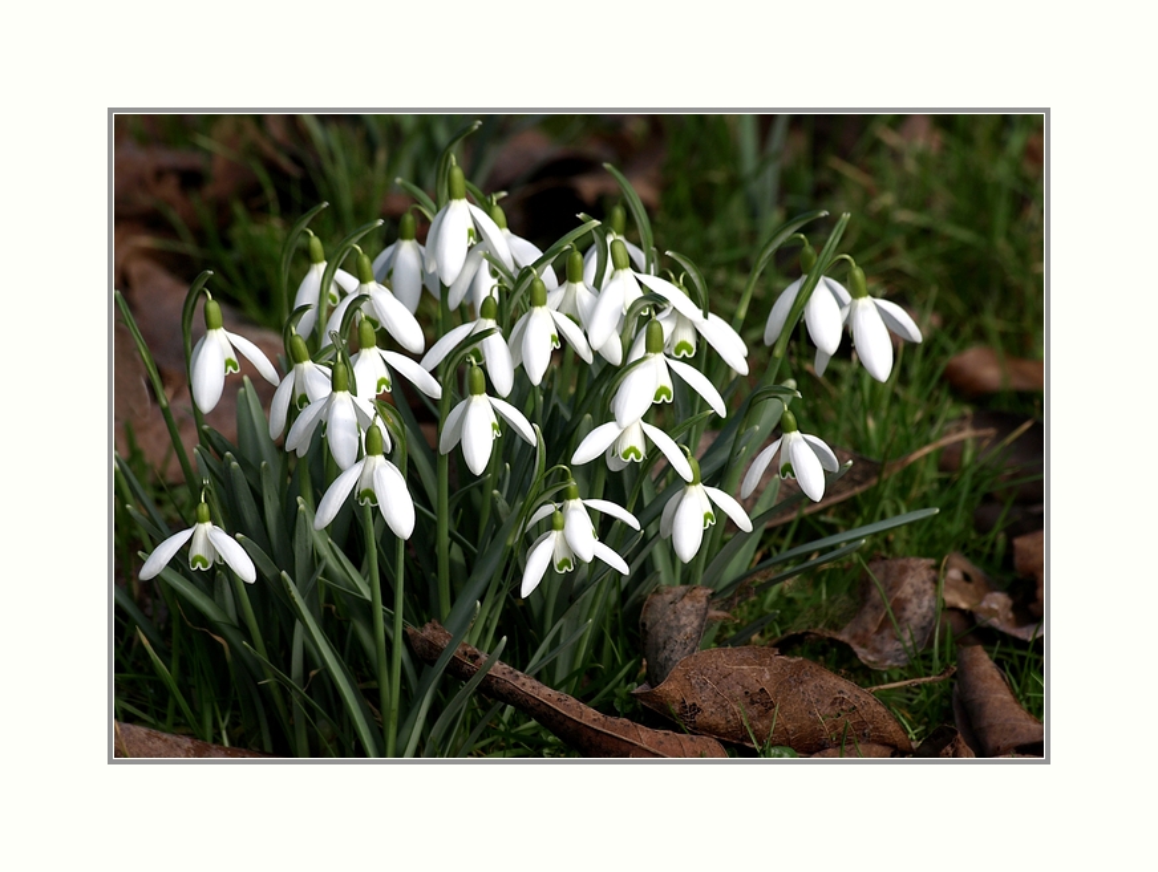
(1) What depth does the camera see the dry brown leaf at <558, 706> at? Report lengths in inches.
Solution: 16.4 in
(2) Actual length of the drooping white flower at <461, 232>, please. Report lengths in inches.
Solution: 1.0 in
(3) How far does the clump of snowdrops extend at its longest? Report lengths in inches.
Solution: 7.2 in
